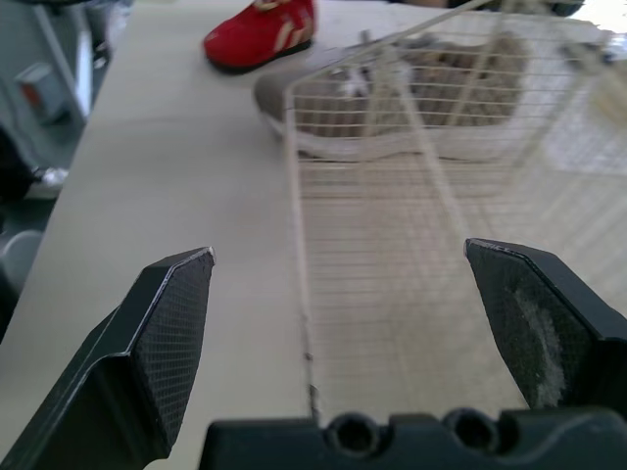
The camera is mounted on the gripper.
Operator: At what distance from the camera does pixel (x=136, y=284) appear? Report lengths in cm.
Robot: 7.3 centimetres.
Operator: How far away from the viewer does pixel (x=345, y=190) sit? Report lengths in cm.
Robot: 34.6 centimetres.
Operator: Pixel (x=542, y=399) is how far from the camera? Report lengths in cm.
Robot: 6.9 centimetres.
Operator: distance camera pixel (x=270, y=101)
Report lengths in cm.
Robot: 34.6 centimetres.
